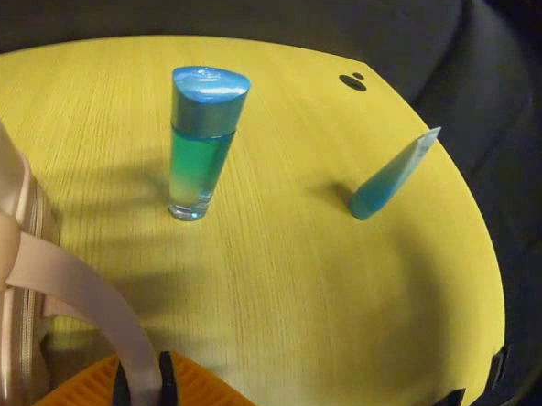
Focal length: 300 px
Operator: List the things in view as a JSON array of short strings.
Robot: ["wooden tabletop", "bottle", "tube", "beige bag-like item with a strap", "orange gripper part"]
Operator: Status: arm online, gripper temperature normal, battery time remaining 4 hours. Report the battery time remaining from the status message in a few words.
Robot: 4 hours
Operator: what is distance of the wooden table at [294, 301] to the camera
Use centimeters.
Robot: around 22.2 centimetres
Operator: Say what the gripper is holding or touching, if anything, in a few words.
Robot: Possibly the beige strap
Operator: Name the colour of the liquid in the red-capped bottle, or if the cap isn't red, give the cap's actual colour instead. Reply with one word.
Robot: Blue
